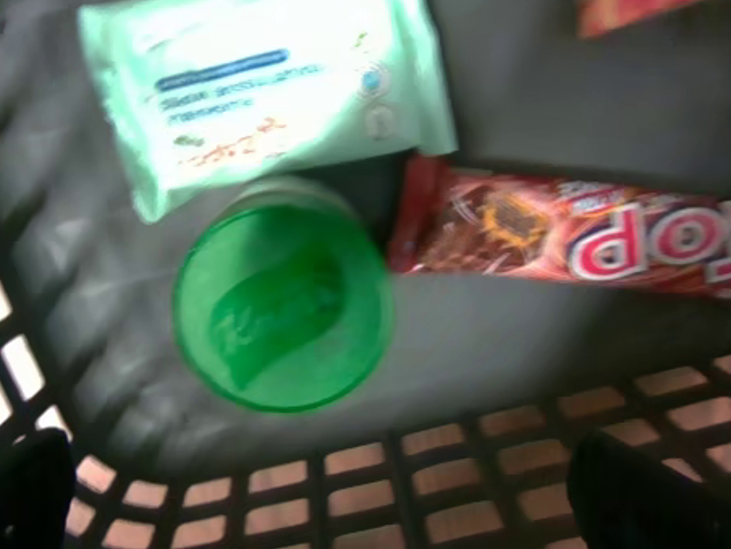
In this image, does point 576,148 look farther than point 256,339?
Yes

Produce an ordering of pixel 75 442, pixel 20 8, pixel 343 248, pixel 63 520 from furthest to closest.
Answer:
pixel 75 442 → pixel 20 8 → pixel 343 248 → pixel 63 520

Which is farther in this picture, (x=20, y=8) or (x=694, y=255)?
(x=694, y=255)

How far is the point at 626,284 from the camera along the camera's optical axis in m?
0.240

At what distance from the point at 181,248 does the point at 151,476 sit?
0.376 feet

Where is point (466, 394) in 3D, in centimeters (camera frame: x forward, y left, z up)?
(25.4, -4.7, -5.7)

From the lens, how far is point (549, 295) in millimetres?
247

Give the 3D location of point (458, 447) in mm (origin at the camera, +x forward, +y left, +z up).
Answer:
(233, -40, -76)

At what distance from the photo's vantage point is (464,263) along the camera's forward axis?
228 mm

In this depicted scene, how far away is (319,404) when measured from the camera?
0.532ft

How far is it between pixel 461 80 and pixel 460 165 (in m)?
0.035

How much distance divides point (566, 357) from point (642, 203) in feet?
0.249

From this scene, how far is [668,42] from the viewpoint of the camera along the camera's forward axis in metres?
0.226

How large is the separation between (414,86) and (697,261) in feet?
0.480

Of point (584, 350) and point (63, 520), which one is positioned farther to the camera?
point (584, 350)

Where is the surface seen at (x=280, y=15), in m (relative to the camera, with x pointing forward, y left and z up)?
(0.186, 0.031, 0.093)

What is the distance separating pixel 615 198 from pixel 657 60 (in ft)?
0.193

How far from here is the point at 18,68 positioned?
20.0cm

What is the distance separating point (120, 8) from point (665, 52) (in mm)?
218

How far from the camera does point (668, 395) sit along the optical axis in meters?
0.237

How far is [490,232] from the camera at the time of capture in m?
0.225

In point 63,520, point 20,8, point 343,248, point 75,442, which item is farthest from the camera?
point 75,442

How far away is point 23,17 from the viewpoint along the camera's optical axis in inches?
7.68
